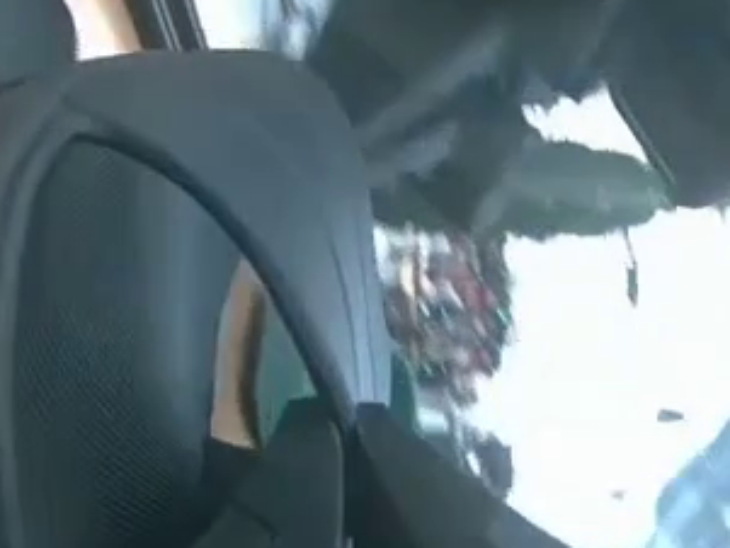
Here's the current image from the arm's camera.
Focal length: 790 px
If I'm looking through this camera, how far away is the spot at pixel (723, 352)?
3314 millimetres.
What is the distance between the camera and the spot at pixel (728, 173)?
227 millimetres.
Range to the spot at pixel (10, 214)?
84 millimetres.
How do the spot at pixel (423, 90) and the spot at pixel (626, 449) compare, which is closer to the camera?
The spot at pixel (423, 90).
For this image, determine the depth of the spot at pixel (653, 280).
3381 millimetres.
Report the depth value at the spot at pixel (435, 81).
195 millimetres.
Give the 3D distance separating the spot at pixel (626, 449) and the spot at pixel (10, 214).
3576 millimetres.
